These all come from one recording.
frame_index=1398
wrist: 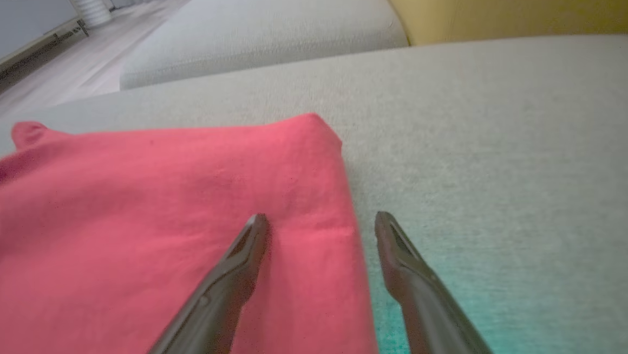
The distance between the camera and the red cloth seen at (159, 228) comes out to four inches.
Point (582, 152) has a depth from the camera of five inches.
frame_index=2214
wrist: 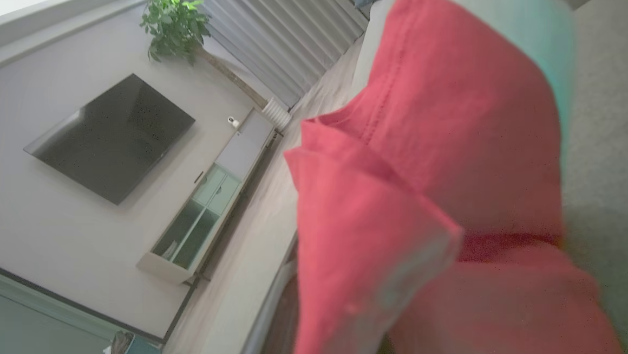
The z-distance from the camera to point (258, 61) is one hundred fifty-six inches.
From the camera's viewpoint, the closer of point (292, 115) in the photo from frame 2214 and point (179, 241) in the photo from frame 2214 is point (179, 241) in the photo from frame 2214.
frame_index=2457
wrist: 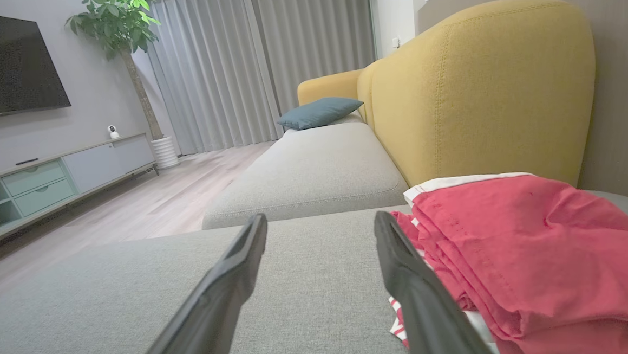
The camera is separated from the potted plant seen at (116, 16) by one hundred ten inches.
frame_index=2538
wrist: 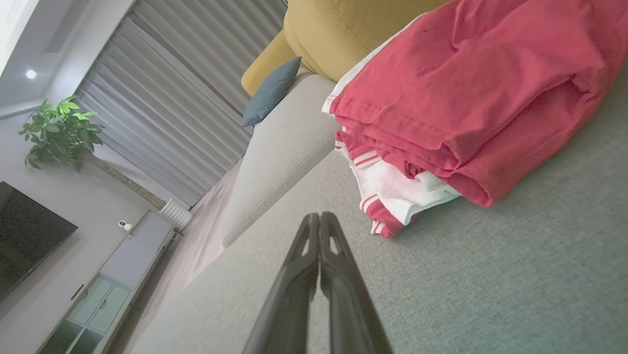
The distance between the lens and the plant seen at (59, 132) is one hundred nine inches.
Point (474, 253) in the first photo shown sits four inches from the camera.
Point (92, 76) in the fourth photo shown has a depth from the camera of one hundred thirty-three inches.
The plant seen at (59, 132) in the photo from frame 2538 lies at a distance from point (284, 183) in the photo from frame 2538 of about one hundred thirty-three inches.
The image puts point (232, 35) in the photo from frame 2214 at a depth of one hundred forty-nine inches.
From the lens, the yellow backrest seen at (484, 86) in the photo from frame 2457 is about nineteen inches away.
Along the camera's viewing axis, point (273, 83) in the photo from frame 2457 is one hundred forty-seven inches out.
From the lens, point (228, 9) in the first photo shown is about twenty-two inches away.
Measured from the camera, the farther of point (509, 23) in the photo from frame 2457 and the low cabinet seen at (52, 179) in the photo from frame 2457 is the low cabinet seen at (52, 179) in the photo from frame 2457.
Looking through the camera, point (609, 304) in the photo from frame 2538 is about four inches away.
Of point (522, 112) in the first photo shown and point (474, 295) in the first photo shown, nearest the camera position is point (474, 295) in the first photo shown.
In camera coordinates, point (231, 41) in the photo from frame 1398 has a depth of nineteen inches.
